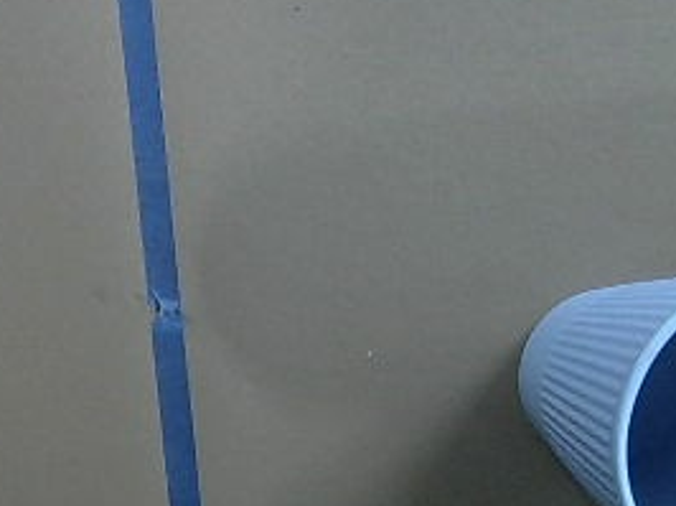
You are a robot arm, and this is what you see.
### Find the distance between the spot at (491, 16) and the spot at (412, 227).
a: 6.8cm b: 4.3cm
a

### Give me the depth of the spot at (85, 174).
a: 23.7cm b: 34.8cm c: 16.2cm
b

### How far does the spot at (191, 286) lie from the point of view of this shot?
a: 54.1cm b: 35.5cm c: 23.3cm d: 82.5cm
b

